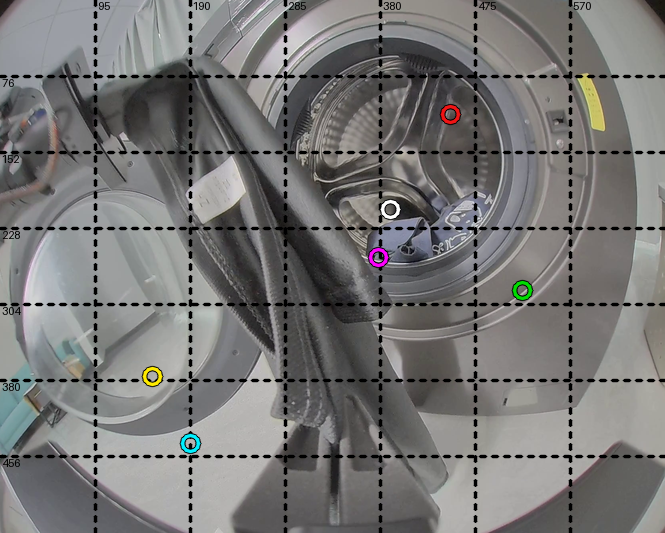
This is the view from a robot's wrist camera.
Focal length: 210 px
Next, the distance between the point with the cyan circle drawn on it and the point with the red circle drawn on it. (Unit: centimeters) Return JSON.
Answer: {"value_cm": 115.7}
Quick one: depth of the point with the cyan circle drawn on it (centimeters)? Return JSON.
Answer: {"value_cm": 44.7}
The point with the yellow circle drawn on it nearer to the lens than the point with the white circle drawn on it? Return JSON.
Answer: {"value": true}
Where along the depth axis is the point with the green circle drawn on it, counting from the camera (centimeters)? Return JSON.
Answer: {"value_cm": 18.7}
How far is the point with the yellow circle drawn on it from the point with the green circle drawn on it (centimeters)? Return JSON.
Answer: {"value_cm": 50.2}
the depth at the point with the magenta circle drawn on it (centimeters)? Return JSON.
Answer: {"value_cm": 38.3}
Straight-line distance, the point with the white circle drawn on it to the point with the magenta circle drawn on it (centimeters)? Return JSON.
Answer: {"value_cm": 21.8}
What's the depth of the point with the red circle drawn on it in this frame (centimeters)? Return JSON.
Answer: {"value_cm": 36.1}
